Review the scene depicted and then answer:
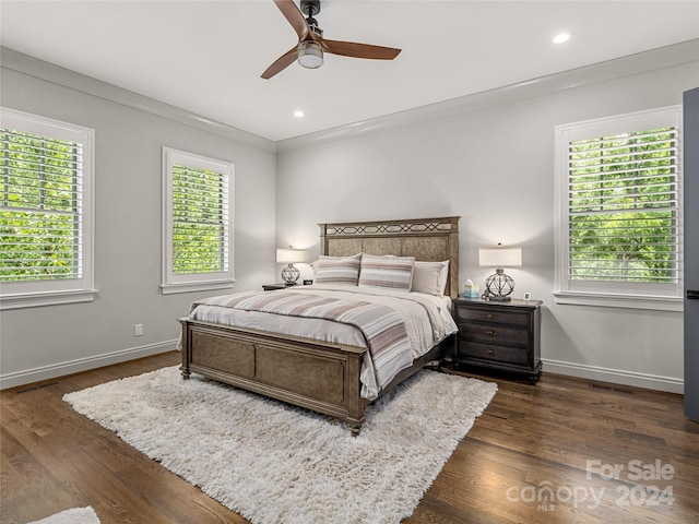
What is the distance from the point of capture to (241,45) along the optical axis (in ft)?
10.1

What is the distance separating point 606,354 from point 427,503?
265 centimetres

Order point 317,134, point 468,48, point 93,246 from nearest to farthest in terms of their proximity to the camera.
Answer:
point 468,48 → point 93,246 → point 317,134

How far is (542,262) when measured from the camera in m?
3.76

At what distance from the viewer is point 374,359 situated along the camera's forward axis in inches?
95.3

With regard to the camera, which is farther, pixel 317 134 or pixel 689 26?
pixel 317 134

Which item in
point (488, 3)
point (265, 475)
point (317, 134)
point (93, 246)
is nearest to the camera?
point (265, 475)

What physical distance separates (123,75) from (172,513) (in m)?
3.84

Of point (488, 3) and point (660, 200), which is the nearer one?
point (488, 3)

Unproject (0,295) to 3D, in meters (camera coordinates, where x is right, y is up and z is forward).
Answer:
(-3.01, -0.29, 3.16)

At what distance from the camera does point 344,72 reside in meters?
3.52

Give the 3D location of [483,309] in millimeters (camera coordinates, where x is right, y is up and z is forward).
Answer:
(1307, -464, 3576)

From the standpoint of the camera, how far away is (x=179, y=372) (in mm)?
3600

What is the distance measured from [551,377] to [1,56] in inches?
226

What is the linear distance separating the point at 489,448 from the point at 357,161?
386 cm

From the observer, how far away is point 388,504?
1728 millimetres

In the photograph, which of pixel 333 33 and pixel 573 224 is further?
pixel 573 224

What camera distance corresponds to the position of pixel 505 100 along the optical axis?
395 centimetres

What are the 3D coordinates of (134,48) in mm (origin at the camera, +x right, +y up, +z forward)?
(-1842, 1833, 3143)

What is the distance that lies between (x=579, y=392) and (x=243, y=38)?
4.12 m

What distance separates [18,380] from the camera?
3268mm

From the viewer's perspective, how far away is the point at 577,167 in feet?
11.8

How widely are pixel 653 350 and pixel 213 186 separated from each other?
5.18 metres
